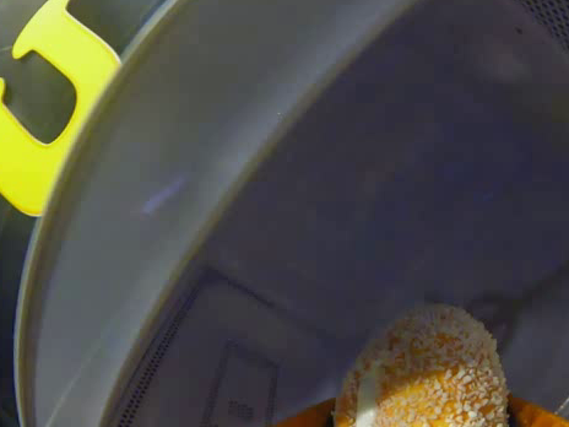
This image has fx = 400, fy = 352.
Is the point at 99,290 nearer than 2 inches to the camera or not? No
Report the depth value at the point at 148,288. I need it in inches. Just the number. 3.2
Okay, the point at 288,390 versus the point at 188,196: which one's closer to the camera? point at 188,196
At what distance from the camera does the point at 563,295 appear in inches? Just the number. 6.5
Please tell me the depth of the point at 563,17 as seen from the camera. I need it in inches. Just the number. 3.7
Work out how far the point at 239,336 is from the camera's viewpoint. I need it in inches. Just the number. 12.0
